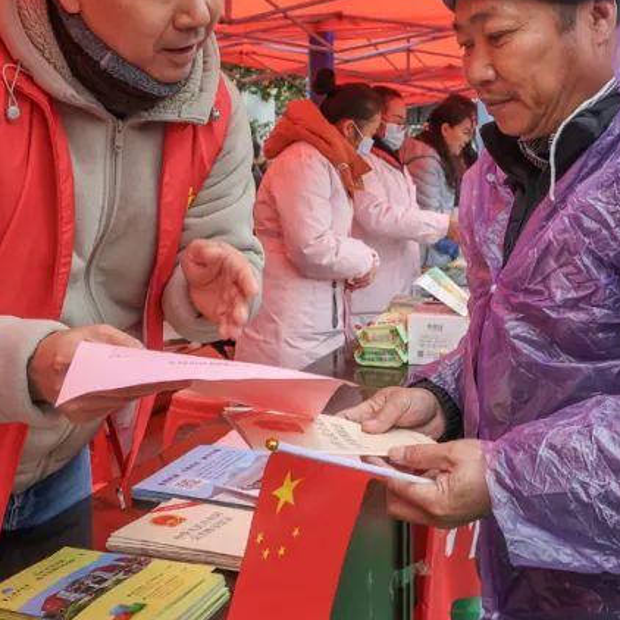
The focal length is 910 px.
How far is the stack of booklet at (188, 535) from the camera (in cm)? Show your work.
Opposite edges: (110, 535), (243, 557)
Actual span: about 23.2 cm
Span in the image = sqrt((243 - 110)^2 + (557 - 535)^2) = 135 px
Depth = focal length * actual span / span in the image = 910 * 23.2 / 135 = 156.4 cm
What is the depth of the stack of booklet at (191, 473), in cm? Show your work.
Opposite edges: (135, 483), (259, 489)
Actual span: about 25.4 cm
Span in the image = sqrt((259 - 135)^2 + (489 - 483)^2) = 124 px
Depth = focal length * actual span / span in the image = 910 * 25.4 / 124 = 186.4 cm
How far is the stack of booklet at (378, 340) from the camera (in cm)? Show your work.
Opposite edges: (388, 311), (388, 368)
Actual span: about 18.5 cm
Span in the image = 368 - 311 = 57 px
Depth = focal length * actual span / span in the image = 910 * 18.5 / 57 = 295.4 cm
